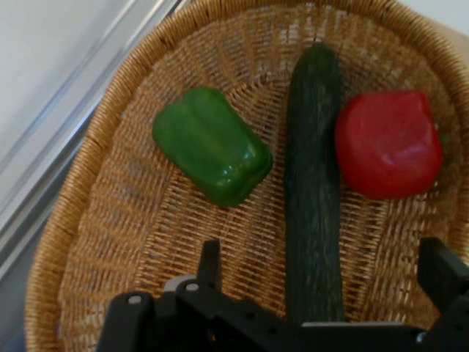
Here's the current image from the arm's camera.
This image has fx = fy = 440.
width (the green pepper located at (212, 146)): 57 millimetres
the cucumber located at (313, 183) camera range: 301 millimetres
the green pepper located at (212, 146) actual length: 86 millimetres
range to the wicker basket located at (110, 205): 343 millimetres
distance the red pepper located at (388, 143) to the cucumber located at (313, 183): 54 millimetres
